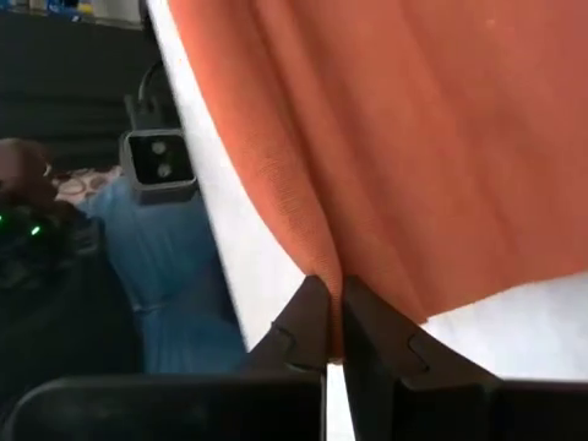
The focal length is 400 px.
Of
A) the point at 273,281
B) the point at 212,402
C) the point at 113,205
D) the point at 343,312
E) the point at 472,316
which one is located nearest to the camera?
the point at 212,402

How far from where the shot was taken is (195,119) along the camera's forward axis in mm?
279

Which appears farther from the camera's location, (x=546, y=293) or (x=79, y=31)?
(x=79, y=31)

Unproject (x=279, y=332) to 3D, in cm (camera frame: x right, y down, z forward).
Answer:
(-0.3, 2.0, 7.2)

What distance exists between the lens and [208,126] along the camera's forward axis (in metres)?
0.261

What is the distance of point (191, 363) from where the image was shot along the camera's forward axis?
27.94 inches

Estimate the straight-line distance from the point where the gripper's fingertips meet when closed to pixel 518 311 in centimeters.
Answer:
5.2

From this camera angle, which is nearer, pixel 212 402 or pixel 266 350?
pixel 212 402

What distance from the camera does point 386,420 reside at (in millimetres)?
66

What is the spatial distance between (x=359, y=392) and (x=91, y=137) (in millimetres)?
2083

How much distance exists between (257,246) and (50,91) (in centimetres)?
194.7

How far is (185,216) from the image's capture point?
0.843 meters

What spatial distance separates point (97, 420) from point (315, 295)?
5.8cm

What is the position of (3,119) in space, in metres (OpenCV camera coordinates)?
(-1.231, -0.428, 1.690)

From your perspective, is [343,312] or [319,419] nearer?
[319,419]

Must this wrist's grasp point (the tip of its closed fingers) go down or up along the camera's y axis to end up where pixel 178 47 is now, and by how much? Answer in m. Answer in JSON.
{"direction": "up", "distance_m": 0.144}

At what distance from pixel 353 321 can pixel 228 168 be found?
18.0 centimetres

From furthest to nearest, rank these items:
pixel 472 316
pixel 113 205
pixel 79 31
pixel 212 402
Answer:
pixel 79 31 → pixel 113 205 → pixel 472 316 → pixel 212 402

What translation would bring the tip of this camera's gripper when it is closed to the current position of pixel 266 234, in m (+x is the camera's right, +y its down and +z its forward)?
(-0.027, -0.011, 0.111)

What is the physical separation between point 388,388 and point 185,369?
2.315ft

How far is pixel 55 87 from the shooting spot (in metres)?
1.768

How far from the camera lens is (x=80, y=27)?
5.814ft

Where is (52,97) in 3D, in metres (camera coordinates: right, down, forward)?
(-1.071, -0.545, 1.768)

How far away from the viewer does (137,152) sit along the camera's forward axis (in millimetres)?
278

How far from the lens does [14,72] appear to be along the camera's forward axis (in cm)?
168.9

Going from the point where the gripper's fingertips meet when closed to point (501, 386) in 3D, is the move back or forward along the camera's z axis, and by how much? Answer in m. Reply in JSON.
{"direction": "back", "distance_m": 0.073}

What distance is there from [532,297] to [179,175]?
235 mm
